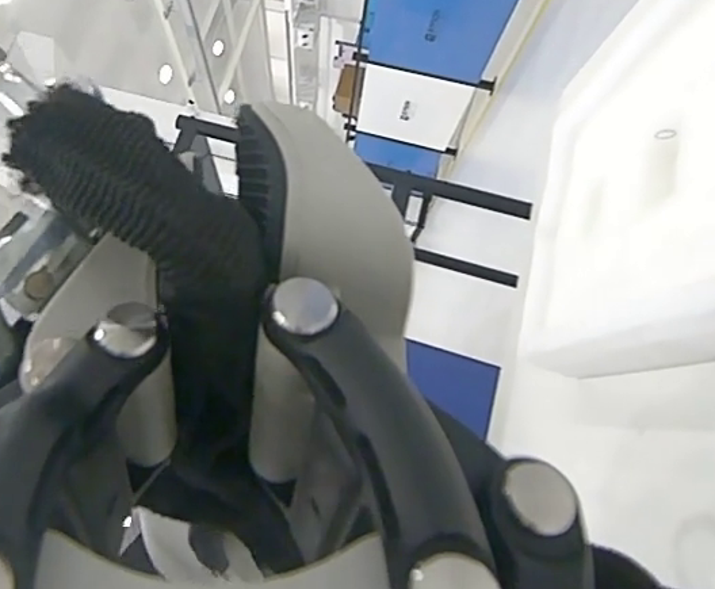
what is distance of the surface at (x=57, y=39) to the camera
Give it in mm.
4804 mm from the camera.
what is distance of the surface at (x=198, y=480) to the camera
Give it in mm.
117 mm from the camera.
what is distance of the surface at (x=270, y=516) to the camera
Give it in mm.
118 mm from the camera.
what is distance of the surface at (x=207, y=232) to the camera
Give it in mm.
101 mm from the camera.
